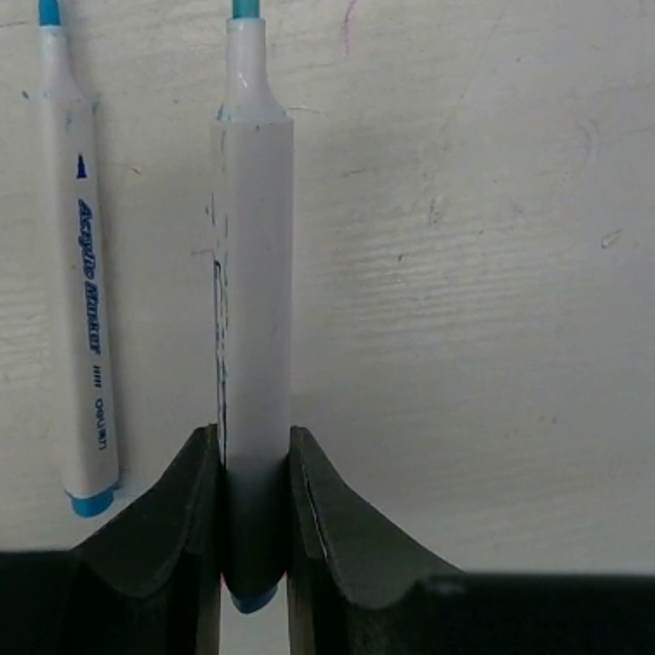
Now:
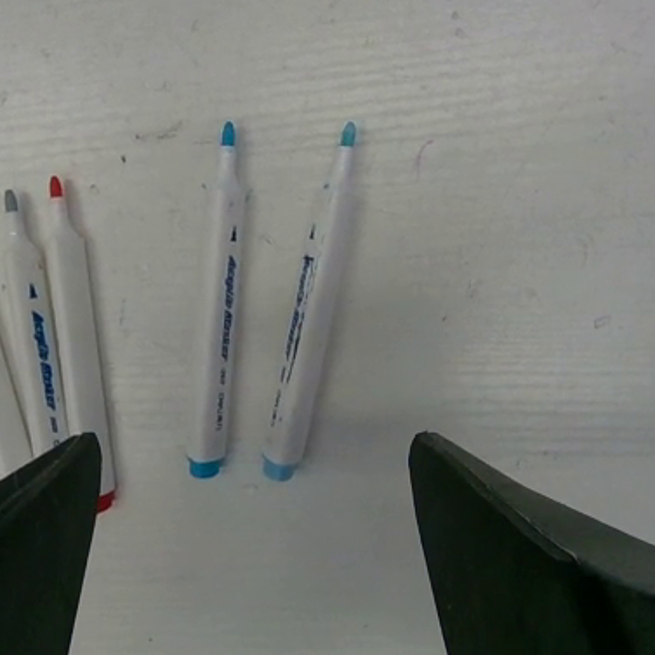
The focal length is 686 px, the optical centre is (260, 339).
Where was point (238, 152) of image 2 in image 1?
[69, 34]
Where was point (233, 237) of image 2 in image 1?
[81, 171]
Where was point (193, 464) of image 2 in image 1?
[75, 500]
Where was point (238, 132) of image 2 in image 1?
[65, 2]
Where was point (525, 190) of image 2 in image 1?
[503, 59]
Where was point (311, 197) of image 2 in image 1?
[192, 96]
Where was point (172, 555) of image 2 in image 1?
hidden
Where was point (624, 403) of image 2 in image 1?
[640, 344]
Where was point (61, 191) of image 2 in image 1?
out of view
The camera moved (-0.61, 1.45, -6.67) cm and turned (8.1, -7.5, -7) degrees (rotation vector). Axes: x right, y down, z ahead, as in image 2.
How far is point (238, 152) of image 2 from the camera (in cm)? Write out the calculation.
Match in image 1: (69, 34)
Lens distortion: small
With the camera's turn undone = (69, 34) rotated by (-8.1, 7.5, 7) degrees = (200, 136)
Disparity in x = 200 - 238 = -38 px
Pixels from centre = 200 - 260 = -60 px
Depth = (focal length * move right - pixels from centre * move ahead) / disparity = (686 * (-0.61) - (-60) * (-6.67)) / (-38) = (-418.46 - 400.2) / (-38) = -818.66 / (-38) = 21.5 cm
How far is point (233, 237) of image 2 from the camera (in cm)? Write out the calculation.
Match in image 1: (81, 171)
Lens distortion: small
With the camera's turn undone = (81, 171) rotated by (-8.1, 7.5, 7) degrees = (192, 259)
Disparity in x = 192 - 233 = -41 px
Pixels from centre = 192 - 260 = -68 px
Depth = (focal length * move right - pixels from centre * move ahead) / disparity = (686 * (-0.61) - (-68) * (-6.67)) / (-41) = (-418.46 - 453.56) / (-41) = -872.02 / (-41) = 21.3 cm
